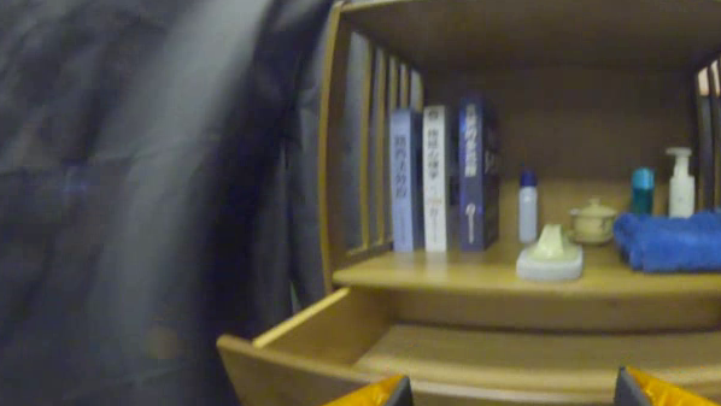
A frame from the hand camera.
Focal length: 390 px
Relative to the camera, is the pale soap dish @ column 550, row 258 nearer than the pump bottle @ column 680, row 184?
yes

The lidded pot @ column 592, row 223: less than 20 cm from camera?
no

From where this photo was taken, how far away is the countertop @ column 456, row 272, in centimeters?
45 cm

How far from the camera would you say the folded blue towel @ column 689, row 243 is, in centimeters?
32 cm

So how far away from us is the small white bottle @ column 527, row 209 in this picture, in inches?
23 in

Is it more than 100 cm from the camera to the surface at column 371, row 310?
no

